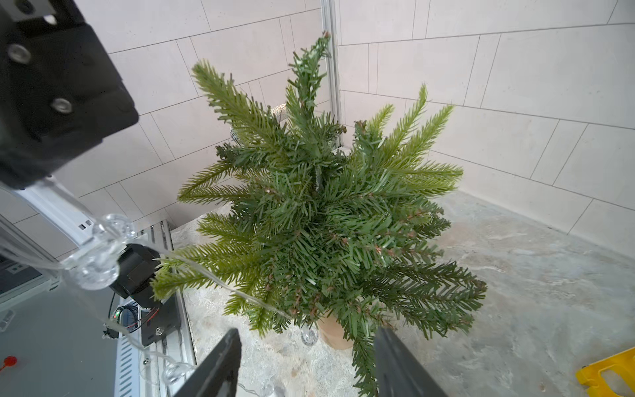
[INFO] the foliage separation from fingertips: 3.7 inches
